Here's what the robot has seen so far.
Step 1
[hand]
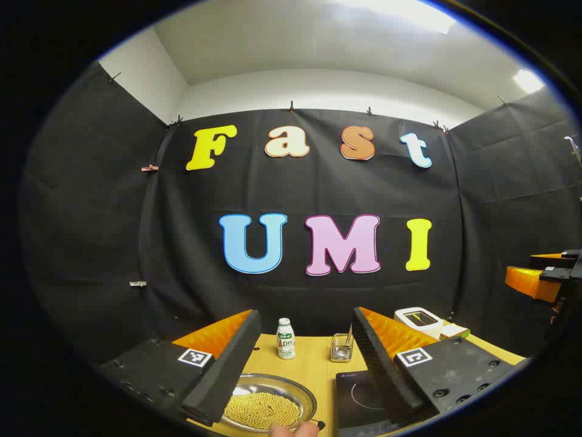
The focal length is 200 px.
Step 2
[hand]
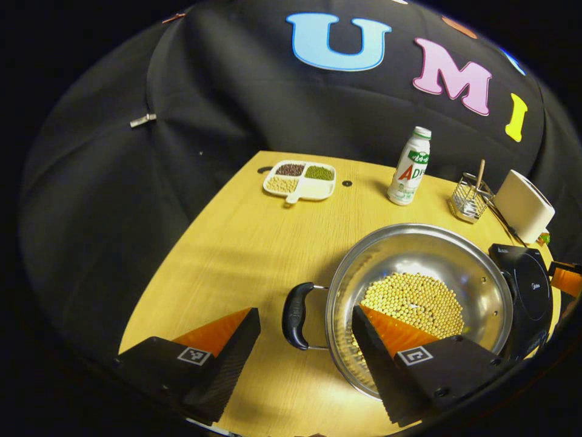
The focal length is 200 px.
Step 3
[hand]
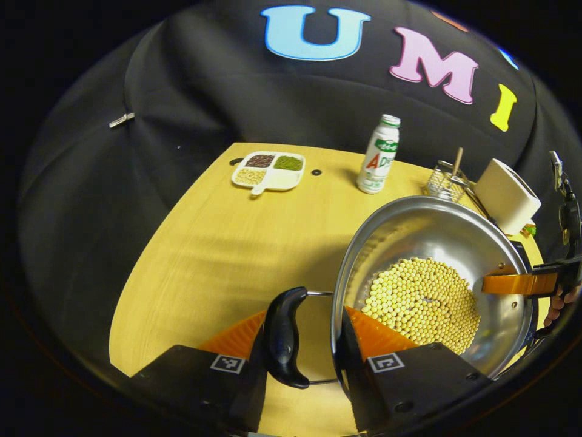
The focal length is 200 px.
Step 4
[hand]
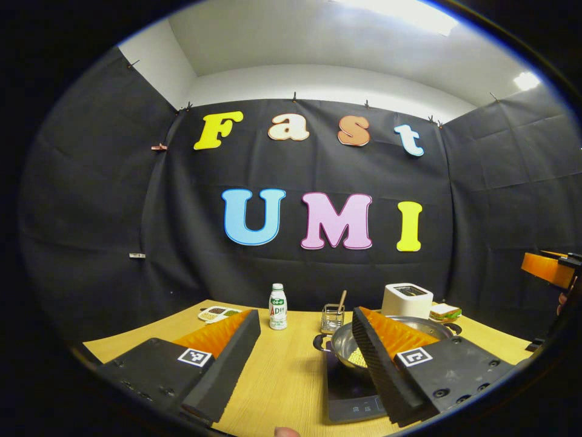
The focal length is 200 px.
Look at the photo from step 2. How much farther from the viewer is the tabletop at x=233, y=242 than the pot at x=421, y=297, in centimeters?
9.7 cm

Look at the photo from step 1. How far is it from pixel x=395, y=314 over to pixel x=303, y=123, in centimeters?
112.6 cm

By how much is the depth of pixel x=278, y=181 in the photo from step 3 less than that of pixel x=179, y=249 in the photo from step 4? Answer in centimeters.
50.7 cm

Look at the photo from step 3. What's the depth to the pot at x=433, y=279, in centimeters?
18.5 cm

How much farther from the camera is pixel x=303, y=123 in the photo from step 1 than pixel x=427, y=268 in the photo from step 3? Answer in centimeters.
76.8 cm

